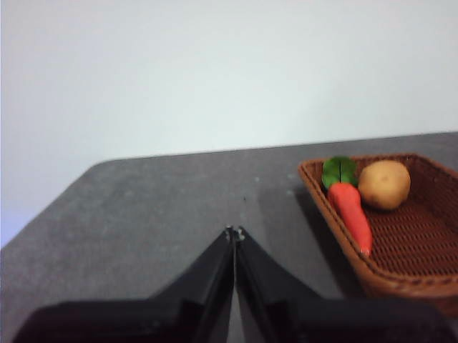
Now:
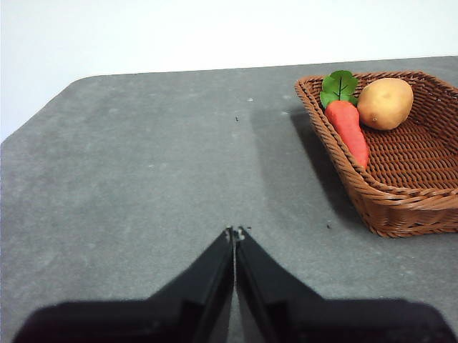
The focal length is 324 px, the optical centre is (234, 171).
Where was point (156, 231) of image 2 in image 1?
hidden
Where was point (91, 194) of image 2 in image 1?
[106, 280]
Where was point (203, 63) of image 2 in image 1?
[212, 146]
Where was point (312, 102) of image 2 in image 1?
[314, 185]
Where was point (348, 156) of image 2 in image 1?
[351, 242]
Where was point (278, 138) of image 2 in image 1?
[284, 218]
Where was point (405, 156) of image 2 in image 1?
[408, 236]
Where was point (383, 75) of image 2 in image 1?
[380, 157]
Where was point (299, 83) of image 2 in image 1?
[301, 166]
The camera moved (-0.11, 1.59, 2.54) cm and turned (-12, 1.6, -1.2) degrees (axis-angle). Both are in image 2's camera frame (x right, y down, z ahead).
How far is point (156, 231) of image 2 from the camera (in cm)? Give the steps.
In image 1: hidden, so can't triangulate
Depth by eye ≈ 30.2 cm
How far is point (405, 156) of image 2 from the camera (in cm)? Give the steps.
In image 1: (408, 236)
Lens distortion: small
Without the rotation = (408, 236) rotated by (12, -1.6, 1.2) degrees = (392, 170)
Disparity in y = 170 − 156 = 14 px
Pixels from centre = 170 − 171 = -1 px
Depth = (focal length × move down − pixels from centre × move ahead) ÷ disparity = (324 × 1.59 − (-1) × 2.54) ÷ 14 = (515.16 − (-2.54)) ÷ 14 = 517.7 ÷ 14 = 37.0 cm
